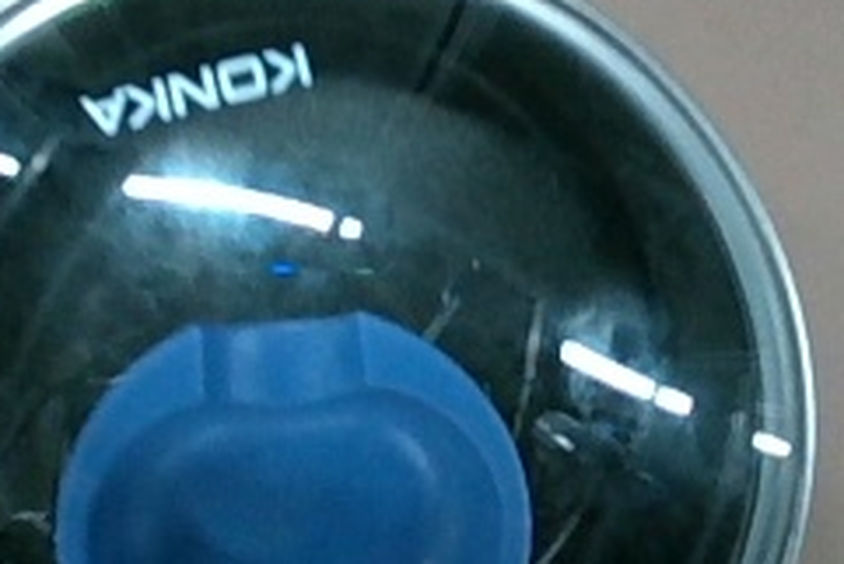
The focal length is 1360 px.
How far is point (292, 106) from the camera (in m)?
0.220
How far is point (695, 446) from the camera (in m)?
0.235
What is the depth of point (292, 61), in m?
0.220
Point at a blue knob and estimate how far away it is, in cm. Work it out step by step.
Pixel: (292, 530)
Endpoints: (58, 555), (532, 509)
Size in the image = sqrt((532 - 58)**2 + (555 - 509)**2) = 476 px
Actual size ~ 6.3 cm
Distance = focal length * actual size / size in the image = 1360 * 6.3 / 476 = 18.0 cm
